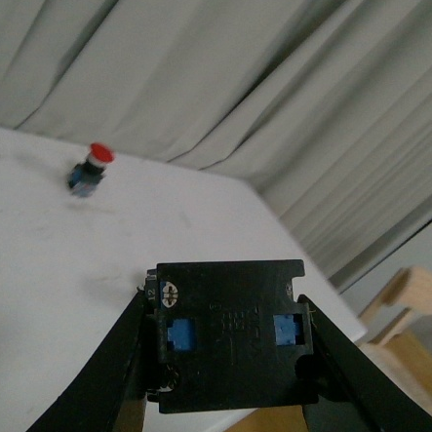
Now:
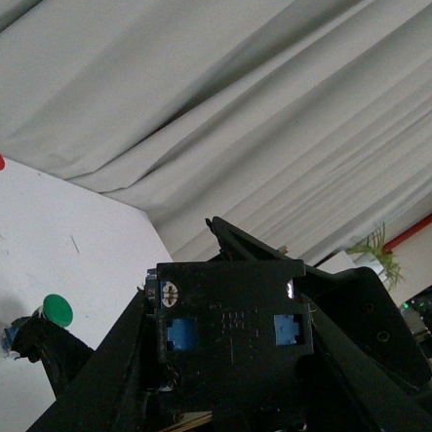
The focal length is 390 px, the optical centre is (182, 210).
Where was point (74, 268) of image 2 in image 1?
[189, 241]
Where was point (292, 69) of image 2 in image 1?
out of view
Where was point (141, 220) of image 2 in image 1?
[243, 189]
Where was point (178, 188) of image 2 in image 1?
[275, 151]
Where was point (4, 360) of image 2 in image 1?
hidden
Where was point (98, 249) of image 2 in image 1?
[207, 221]
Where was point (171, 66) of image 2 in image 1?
[248, 29]
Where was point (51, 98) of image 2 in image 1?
[141, 88]
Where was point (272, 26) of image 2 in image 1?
out of view
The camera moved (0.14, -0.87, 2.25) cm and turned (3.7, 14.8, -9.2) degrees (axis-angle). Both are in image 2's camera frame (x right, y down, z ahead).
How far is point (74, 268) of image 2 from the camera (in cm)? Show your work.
Same point in image 1: (189, 241)
Lens distortion: small
Without the rotation = (189, 241) rotated by (-3.7, -14.8, 9.2) degrees = (79, 260)
Disparity in y = 260 - 268 = -8 px, too small to triangulate
Estimated depth ≈ 62.0 cm
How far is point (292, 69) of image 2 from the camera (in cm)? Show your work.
Same point in image 1: out of view, so can't triangulate
Estimated depth ≈ 77.0 cm
